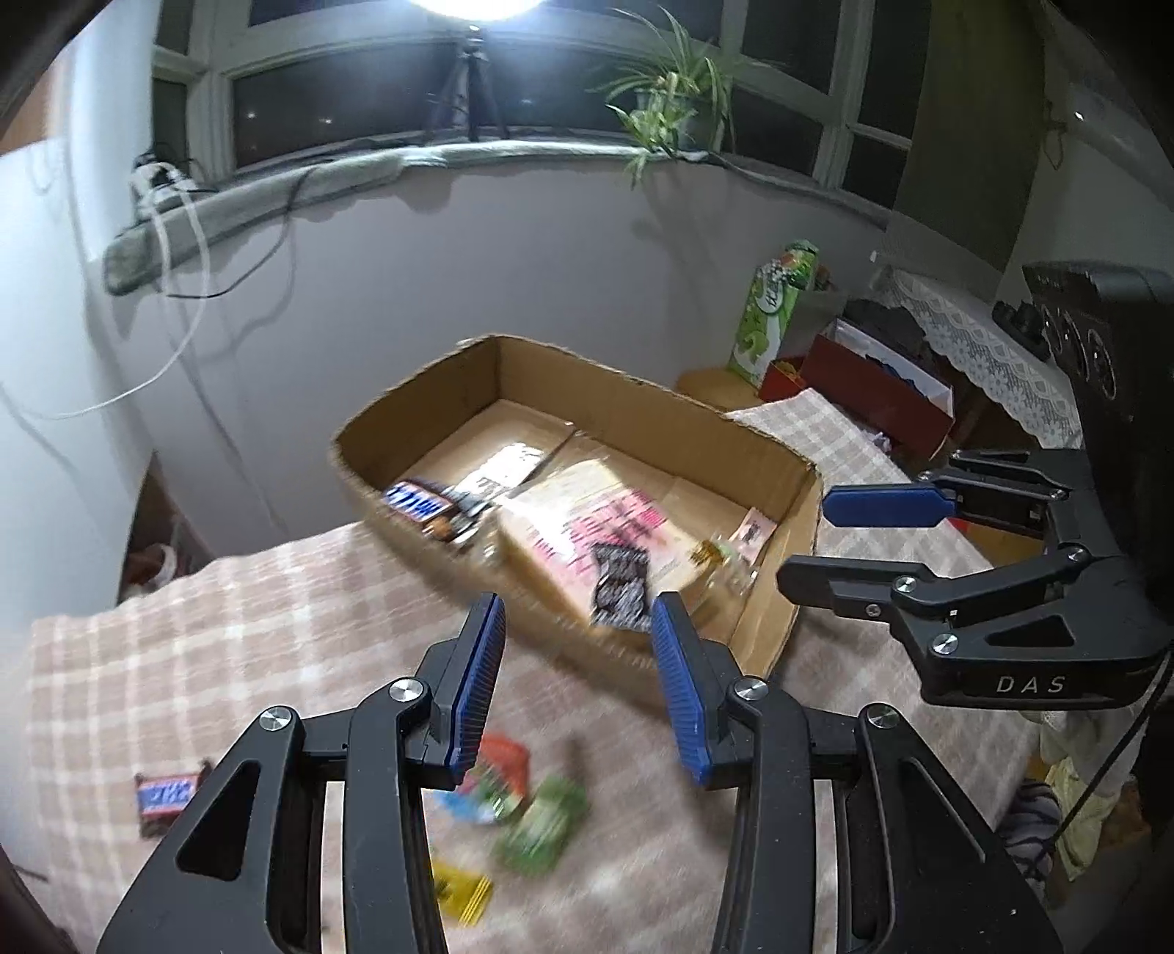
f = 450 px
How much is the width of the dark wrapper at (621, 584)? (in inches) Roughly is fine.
Somewhere near 1 inch.
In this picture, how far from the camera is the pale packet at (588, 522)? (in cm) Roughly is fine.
About 22 centimetres from the camera.
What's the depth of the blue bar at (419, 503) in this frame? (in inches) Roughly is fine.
Around 9 inches.
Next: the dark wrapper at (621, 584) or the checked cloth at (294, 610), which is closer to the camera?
The dark wrapper is the nearer one.
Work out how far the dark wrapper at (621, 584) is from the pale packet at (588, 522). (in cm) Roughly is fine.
It's about 5 centimetres.
